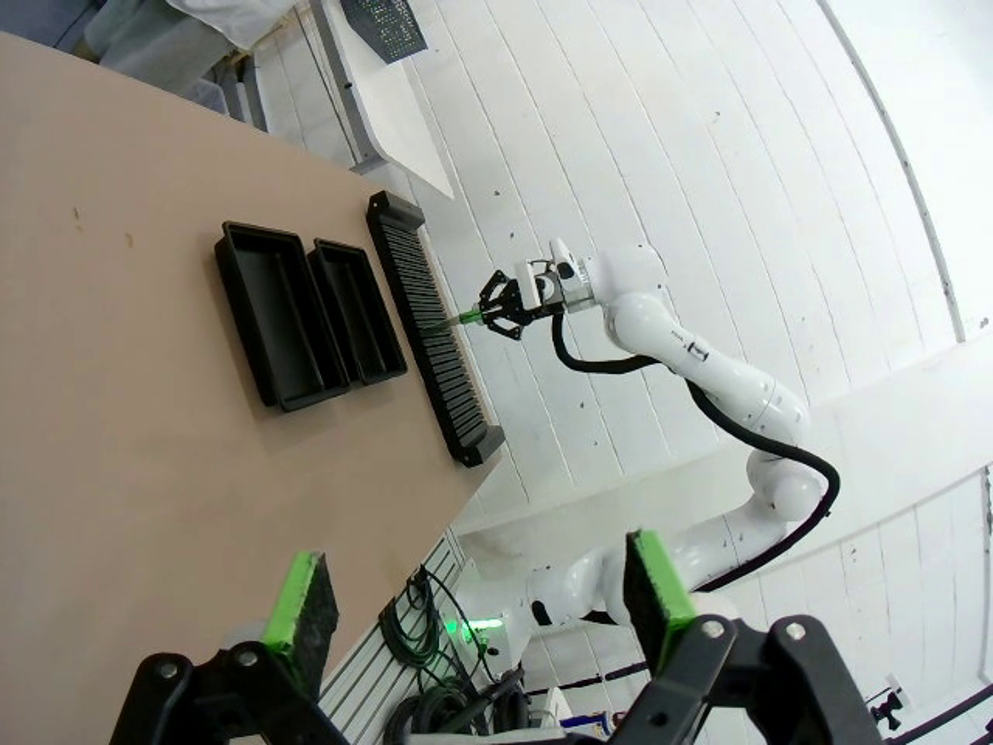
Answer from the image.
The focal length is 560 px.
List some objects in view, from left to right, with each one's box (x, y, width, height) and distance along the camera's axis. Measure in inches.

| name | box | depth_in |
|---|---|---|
| black plastic tray | [216, 222, 133, 189] | 22.3 |
| black plastic tray | [309, 239, 99, 144] | 29.2 |
| black slotted rack | [366, 191, 138, 276] | 36.8 |

